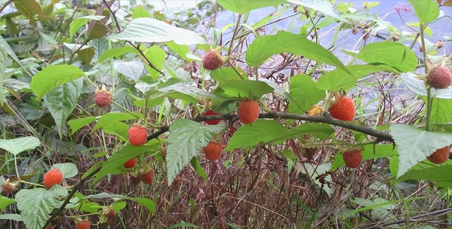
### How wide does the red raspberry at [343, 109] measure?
1.6 centimetres

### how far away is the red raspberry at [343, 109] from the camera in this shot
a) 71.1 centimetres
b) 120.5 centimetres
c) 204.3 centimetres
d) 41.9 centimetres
d

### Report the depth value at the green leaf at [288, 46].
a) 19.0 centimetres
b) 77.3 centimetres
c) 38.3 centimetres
c

